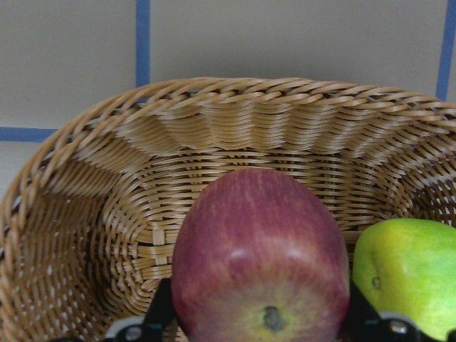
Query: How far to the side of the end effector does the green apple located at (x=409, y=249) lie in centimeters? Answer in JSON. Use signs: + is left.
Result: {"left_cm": -10.0}
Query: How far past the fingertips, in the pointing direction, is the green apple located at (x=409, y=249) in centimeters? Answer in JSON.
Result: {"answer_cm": 4.7}
